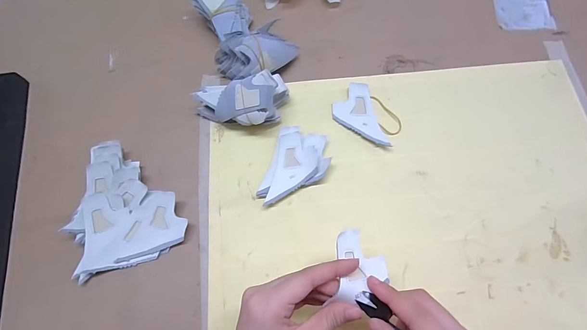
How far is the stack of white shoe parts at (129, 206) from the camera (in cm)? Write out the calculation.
Endpoints: (60, 229), (173, 192)
Physical span: about 12.7 cm
Apparent span = sqrt((173 - 60)^2 + (229 - 192)^2) = 119 px
Focal length: about 320 px
Depth = focal length * physical span / apparent span = 320 * 12.7 / 119 = 34.2 cm
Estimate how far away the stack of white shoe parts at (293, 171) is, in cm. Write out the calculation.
Endpoints: (296, 126), (265, 207)
Physical span: about 9.6 cm
Apparent span = sqrt((296 - 265)^2 + (207 - 126)^2) = 87 px
Depth = focal length * physical span / apparent span = 320 * 9.6 / 87 = 35.3 cm
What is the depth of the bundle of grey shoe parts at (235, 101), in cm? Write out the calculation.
Endpoints: (197, 114), (287, 88)
Physical span: about 10.8 cm
Apparent span = sqrt((287 - 197)^2 + (114 - 88)^2) = 94 px
Depth = focal length * physical span / apparent span = 320 * 10.8 / 94 = 36.8 cm
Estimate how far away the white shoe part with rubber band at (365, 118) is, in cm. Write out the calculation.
Endpoints: (354, 82), (379, 145)
Physical span: about 8.0 cm
Apparent span = sqrt((379 - 354)^2 + (145 - 82)^2) = 68 px
Depth = focal length * physical span / apparent span = 320 * 8.0 / 68 = 37.6 cm
